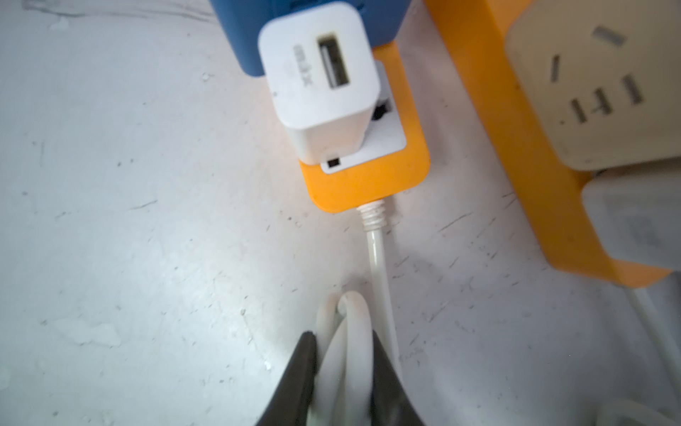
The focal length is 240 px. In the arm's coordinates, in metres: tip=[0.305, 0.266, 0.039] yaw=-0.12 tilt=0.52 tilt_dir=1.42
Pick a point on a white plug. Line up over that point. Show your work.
White plug: pixel (313, 45)
Where the gripper would land: (338, 346)
Error right in the image: about -0.007 m
Error up in the image: about 0.091 m
Image right, in the arm's axes = (cos(yaw), sin(yaw)) = (cos(-0.12), sin(-0.12)) = (0.993, -0.120)
Image up, in the arm's axes = (-sin(yaw), cos(yaw)) = (0.120, 0.993)
Move = error right * image right + error up * image up = -0.007 * (0.993, -0.120) + 0.091 * (0.120, 0.993) = (0.004, 0.091) m
Goal = tip + move = (0.305, 0.266) + (0.004, 0.091) = (0.309, 0.357) m
Length of the move = sqrt(0.004^2 + 0.091^2) = 0.091 m
Lined up already (within 0.02 m)? 0.091 >= 0.02, so no
